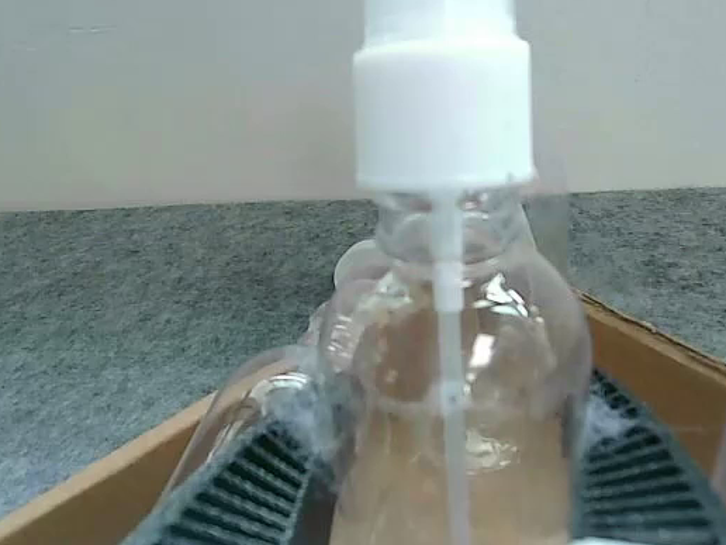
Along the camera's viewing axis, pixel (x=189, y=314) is 258 mm out.
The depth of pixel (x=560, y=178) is 288 mm.
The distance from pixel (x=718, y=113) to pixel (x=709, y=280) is 78 mm.
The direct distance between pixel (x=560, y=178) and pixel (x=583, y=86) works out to 42 mm.
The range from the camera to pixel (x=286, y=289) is 260 mm.
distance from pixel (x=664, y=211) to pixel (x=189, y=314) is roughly 200 mm
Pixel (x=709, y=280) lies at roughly 223 mm from the camera.
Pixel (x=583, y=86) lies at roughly 263 mm from the camera.
